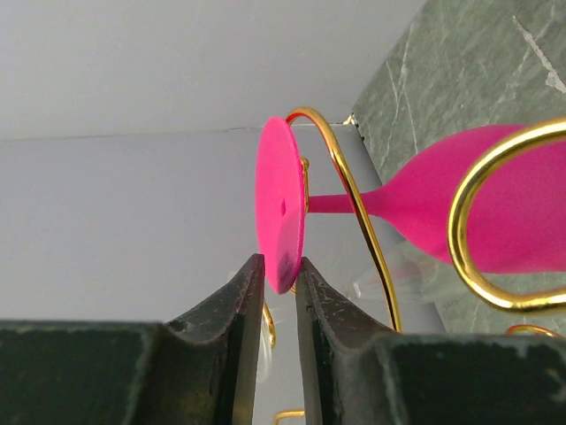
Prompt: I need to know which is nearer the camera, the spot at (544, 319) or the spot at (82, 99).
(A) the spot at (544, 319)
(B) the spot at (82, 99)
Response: A

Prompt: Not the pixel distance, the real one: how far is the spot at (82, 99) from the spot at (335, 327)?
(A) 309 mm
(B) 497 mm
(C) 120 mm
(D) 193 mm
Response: B

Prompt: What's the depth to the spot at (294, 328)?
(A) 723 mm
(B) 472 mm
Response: B

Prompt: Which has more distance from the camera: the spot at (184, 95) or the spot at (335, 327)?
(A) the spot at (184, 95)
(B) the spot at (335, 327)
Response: A

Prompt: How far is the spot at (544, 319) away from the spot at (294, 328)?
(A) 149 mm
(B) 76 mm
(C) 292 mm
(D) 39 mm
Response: C

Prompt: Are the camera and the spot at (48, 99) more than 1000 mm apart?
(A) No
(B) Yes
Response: A

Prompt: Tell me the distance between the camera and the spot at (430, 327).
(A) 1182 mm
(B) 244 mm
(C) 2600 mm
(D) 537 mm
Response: D

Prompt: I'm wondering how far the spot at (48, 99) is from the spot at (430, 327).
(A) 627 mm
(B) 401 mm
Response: A

